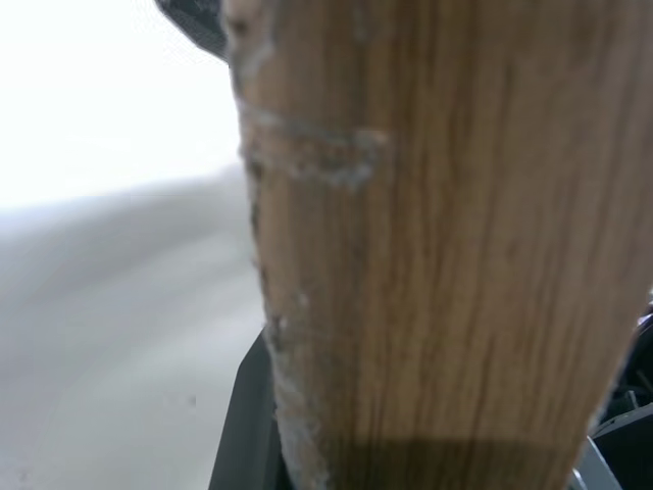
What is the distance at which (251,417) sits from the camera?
64 mm

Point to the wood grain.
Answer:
(428, 256)

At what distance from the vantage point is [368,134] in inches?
1.66

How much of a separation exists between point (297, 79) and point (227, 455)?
0.054 metres

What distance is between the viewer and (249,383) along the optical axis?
2.68 inches

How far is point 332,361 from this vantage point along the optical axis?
5.2cm

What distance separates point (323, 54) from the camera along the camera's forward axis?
0.133 ft

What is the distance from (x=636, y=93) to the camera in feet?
0.129

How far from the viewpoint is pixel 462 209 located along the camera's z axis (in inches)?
1.73

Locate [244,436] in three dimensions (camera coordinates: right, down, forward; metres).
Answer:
(-0.013, 0.030, 0.062)

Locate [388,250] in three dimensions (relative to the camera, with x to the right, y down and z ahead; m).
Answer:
(0.007, 0.000, 0.046)

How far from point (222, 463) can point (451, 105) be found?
58 millimetres

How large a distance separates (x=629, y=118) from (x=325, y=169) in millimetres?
31

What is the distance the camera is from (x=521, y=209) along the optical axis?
0.044 meters

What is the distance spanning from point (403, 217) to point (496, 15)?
0.85 inches
